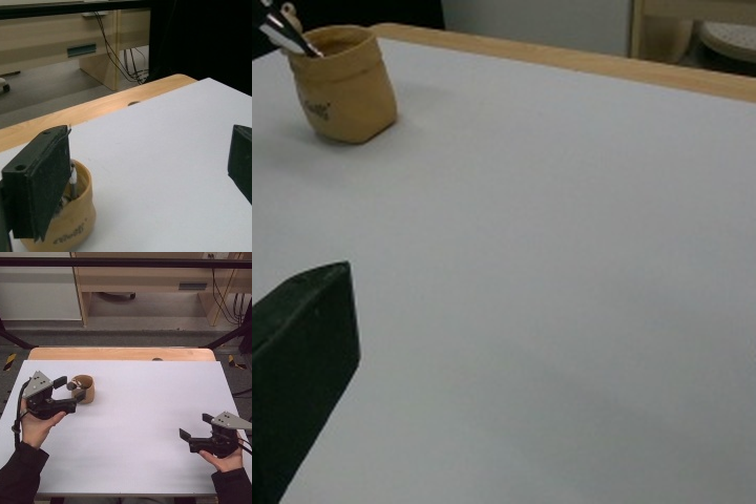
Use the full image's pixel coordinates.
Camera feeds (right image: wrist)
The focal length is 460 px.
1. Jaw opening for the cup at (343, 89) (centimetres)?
7.6 cm
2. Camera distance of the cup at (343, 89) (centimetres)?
36.8 cm
